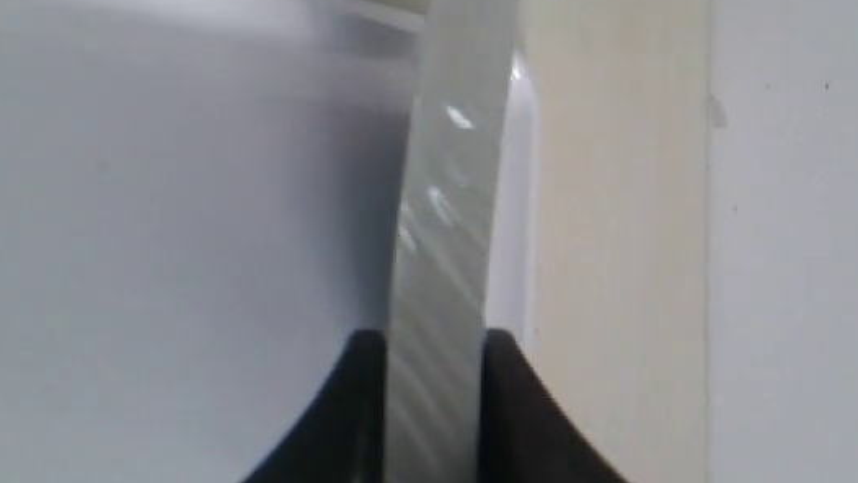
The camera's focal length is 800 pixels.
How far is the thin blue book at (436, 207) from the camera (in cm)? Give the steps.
Actual span ≈ 1.1 cm
Endpoints: (399, 204), (494, 213)
Span in pixels = √((494 − 399)² + (213 − 204)²) = 95 px
Distance from the camera = focal length × actual span ÷ span in pixels = 800 × 1.1 ÷ 95 = 9.3 cm
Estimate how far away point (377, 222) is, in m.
0.29
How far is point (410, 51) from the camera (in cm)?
29.6
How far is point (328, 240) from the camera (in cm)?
27.4
